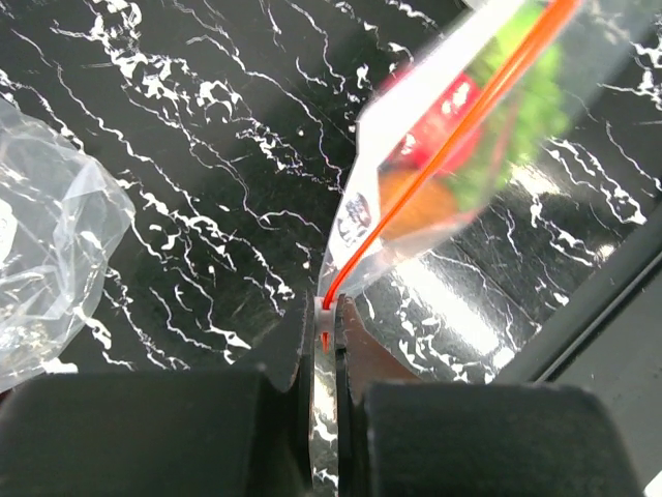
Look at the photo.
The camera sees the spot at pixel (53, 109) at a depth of 39cm.
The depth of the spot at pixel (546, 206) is 38cm.
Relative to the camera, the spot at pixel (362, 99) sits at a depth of 39cm.
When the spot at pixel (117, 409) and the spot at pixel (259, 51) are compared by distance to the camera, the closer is the spot at pixel (117, 409).
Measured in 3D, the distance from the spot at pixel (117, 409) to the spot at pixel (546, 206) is 41cm.
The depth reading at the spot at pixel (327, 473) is 37cm.
